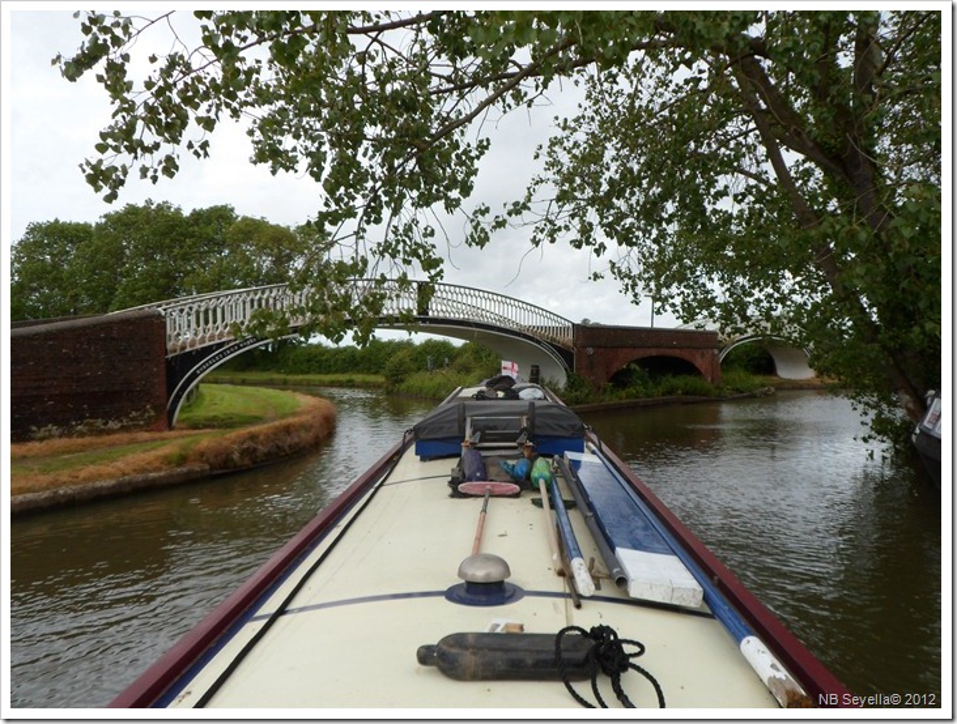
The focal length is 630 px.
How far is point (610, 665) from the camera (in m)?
2.029
